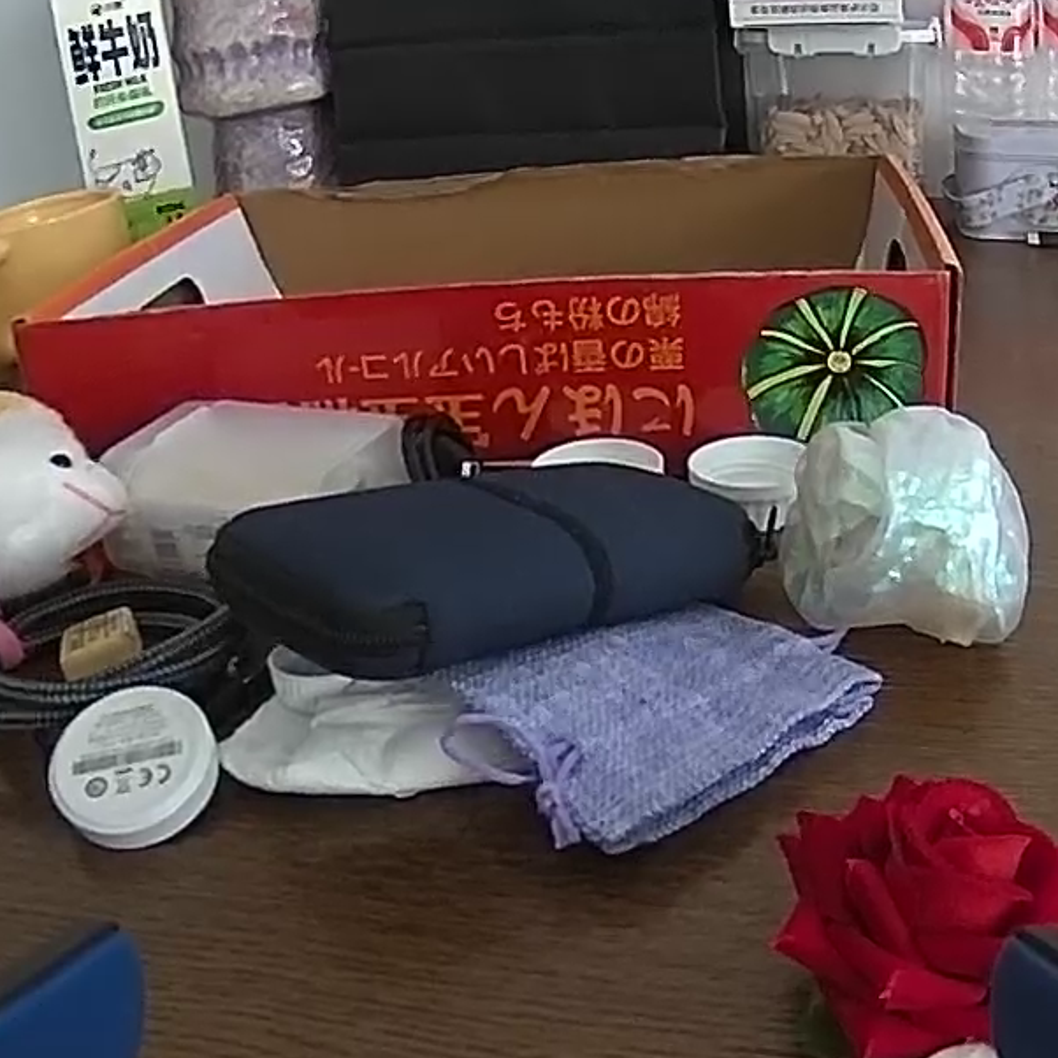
If a loop walks image rows from top to bottom, which of the red rose at (x=916, y=884) or the navy pouch does it hit last?
1) the navy pouch
2) the red rose
-> 2)
Is the red rose at (x=916, y=884) the wrong answer to 'which is more to the right in this image, the red rose at (x=916, y=884) or the navy pouch?'
1) no
2) yes
-> 1)
In a left-right mirrored copy of the photo, which side of the navy pouch is the red rose at (x=916, y=884) on, right or left?
1) left
2) right
-> 1)
